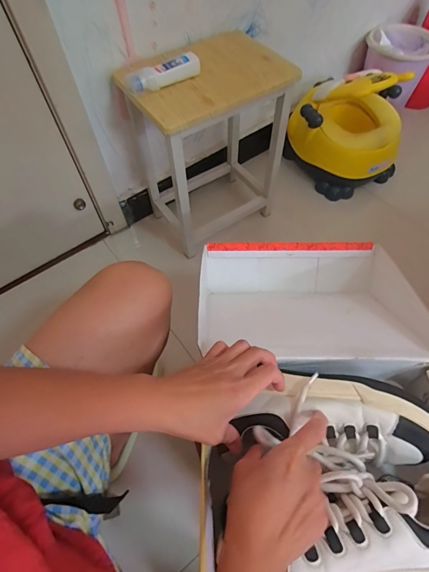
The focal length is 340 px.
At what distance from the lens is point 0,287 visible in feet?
3.158

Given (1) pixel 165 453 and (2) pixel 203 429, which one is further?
(1) pixel 165 453

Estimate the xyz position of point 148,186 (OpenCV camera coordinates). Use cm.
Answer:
(-19.6, -29.6, 100.9)

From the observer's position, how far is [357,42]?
1.133 metres

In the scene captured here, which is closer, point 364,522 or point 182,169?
point 364,522

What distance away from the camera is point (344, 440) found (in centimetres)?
36.9

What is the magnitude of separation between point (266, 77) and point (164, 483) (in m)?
0.871

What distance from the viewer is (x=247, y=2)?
2.595 ft

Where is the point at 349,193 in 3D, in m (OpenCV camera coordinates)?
(0.447, -0.306, 1.111)

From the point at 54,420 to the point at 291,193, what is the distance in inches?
41.28

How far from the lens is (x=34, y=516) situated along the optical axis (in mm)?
300

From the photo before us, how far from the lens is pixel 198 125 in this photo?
2.162 ft

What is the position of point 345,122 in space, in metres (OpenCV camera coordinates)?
(0.418, -0.520, 1.070)

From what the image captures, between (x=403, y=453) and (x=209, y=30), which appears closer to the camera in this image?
(x=403, y=453)

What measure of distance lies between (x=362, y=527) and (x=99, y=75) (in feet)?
2.847

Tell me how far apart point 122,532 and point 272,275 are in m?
0.600

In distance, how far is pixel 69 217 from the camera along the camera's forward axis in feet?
3.066

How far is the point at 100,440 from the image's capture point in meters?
0.426

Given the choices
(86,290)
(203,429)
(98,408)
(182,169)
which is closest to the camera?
(98,408)

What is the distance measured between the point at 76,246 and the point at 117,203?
0.186 meters

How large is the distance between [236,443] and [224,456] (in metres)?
0.030

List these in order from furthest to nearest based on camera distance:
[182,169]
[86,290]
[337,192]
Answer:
[337,192]
[182,169]
[86,290]

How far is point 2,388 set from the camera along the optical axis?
11.04 inches
